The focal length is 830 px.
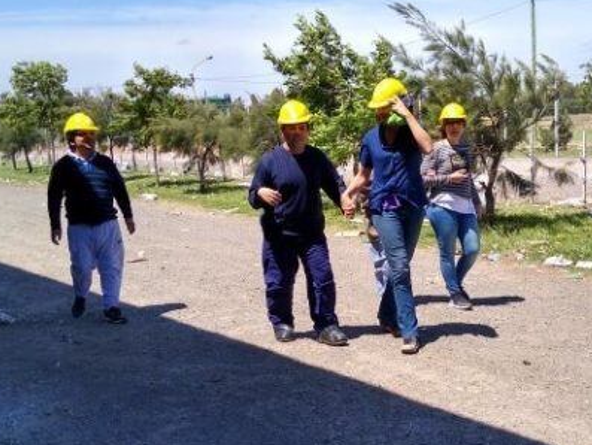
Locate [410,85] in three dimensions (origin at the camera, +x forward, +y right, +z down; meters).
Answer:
(13.25, 1.84, -2.19)

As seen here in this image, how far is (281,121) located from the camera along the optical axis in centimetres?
623

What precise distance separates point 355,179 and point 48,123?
101 ft

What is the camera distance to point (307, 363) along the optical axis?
5925 mm

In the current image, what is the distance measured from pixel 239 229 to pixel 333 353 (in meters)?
8.29

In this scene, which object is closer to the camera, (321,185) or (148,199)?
(321,185)

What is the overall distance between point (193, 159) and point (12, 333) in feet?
54.6

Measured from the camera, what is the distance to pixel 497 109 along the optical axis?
1237 cm

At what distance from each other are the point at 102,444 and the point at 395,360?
2.18 metres

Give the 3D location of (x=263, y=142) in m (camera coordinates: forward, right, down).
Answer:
(20.21, -0.77, -1.92)

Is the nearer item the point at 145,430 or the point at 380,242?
the point at 145,430

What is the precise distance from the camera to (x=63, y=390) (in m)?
5.59

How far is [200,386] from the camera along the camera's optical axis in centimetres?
555

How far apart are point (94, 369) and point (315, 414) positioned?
192 centimetres

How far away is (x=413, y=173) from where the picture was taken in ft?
19.9

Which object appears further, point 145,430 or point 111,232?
point 111,232

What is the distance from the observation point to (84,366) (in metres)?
6.14

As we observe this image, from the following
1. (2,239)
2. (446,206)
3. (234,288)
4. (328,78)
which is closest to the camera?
(446,206)

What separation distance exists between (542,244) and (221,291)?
4457 millimetres

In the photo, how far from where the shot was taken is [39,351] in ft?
21.7

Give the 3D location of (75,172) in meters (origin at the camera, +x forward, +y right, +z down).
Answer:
(7.36, -1.87, -0.43)

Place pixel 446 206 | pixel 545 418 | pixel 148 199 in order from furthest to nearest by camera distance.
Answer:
pixel 148 199 → pixel 446 206 → pixel 545 418

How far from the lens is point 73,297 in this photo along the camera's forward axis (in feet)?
28.3
